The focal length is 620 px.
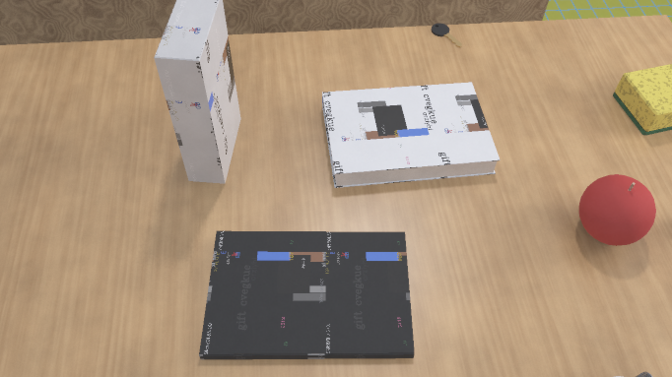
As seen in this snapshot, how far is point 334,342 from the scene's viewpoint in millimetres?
538

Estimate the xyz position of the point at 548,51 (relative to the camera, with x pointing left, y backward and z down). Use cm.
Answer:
(-27.4, -79.0, -17.7)

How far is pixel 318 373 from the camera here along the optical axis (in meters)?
0.53

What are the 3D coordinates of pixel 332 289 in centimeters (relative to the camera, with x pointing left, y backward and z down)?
(0.3, -56.8, 9.2)

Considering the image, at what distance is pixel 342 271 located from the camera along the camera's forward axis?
0.58m

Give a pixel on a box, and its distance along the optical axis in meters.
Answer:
[200,85], 0.542 meters

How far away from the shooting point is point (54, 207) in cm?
63.2

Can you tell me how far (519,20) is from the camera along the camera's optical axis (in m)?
1.27

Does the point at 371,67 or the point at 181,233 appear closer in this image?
the point at 181,233

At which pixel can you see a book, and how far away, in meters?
(407, 134), 0.667 meters

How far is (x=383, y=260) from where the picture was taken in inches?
23.13

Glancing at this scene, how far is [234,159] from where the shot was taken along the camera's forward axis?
0.67 m

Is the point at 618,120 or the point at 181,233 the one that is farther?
the point at 618,120

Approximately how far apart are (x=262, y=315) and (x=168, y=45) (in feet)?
0.80

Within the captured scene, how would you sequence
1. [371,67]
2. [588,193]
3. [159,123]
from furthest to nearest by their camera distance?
[371,67] > [159,123] > [588,193]

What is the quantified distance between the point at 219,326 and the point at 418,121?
0.30 meters

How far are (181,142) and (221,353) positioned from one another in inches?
8.06

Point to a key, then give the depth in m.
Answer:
(444,32), 0.804 m

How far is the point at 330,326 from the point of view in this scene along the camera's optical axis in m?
0.55

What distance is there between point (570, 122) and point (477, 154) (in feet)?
0.47
